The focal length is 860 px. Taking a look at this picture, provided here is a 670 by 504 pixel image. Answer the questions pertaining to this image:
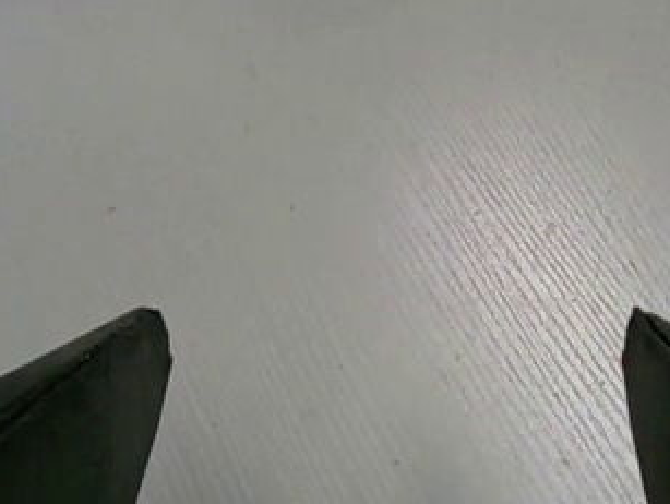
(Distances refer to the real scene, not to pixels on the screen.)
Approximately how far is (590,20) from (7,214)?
249mm

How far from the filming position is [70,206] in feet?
1.164

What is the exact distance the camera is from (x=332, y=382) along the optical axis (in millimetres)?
320

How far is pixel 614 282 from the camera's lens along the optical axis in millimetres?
313

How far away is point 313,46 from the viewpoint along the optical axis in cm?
35.7

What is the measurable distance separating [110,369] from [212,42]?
25.9 cm

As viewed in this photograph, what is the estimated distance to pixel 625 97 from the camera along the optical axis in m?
0.330

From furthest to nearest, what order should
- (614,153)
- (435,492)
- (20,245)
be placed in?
(20,245) → (614,153) → (435,492)

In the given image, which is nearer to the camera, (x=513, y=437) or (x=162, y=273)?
(x=513, y=437)

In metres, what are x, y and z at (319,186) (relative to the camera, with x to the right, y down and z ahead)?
(-0.005, -0.026, 0.341)

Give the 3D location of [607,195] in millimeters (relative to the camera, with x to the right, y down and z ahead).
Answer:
(106, -22, 322)

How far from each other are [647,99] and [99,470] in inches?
10.75

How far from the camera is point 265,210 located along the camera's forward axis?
0.341 metres

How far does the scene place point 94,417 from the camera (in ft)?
0.404

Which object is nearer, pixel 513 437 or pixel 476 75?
pixel 513 437

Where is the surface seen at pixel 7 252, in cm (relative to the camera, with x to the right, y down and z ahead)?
(-12.8, 0.0, 35.4)

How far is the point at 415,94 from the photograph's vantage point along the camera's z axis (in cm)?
34.4

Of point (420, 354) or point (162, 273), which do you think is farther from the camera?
point (162, 273)

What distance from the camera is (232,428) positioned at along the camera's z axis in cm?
32.1

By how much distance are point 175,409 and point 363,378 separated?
71mm

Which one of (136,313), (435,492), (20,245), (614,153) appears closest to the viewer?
(136,313)

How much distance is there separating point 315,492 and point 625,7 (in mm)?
228

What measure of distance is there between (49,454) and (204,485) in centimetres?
21.7
